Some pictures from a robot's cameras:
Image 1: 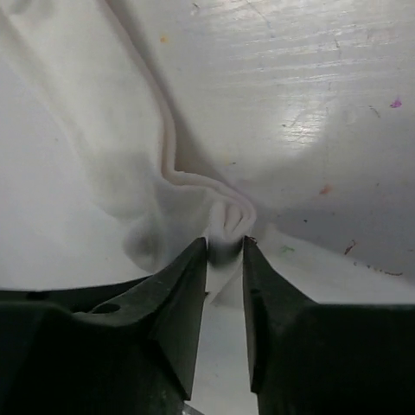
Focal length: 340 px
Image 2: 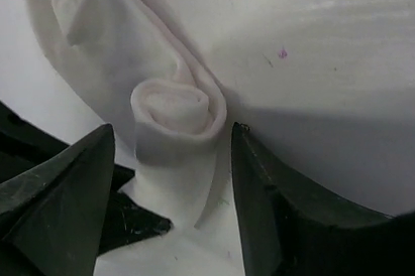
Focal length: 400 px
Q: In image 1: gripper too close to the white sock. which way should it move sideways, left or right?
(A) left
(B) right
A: B
